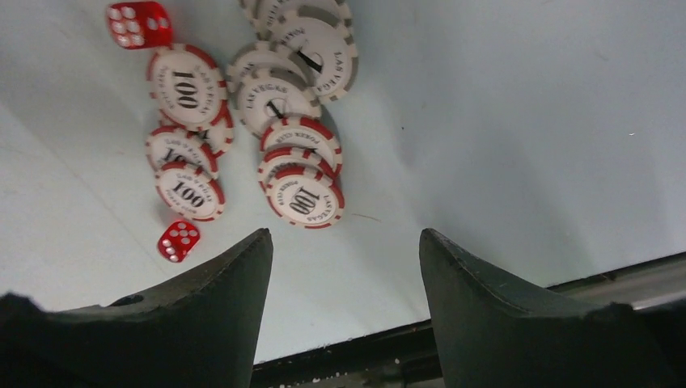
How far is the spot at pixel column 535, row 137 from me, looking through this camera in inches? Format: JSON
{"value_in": 5.8}
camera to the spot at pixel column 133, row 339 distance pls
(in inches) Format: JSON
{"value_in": 2.2}
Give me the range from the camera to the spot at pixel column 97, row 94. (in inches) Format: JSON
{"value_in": 7.0}
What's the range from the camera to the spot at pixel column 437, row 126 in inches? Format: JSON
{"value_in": 6.0}
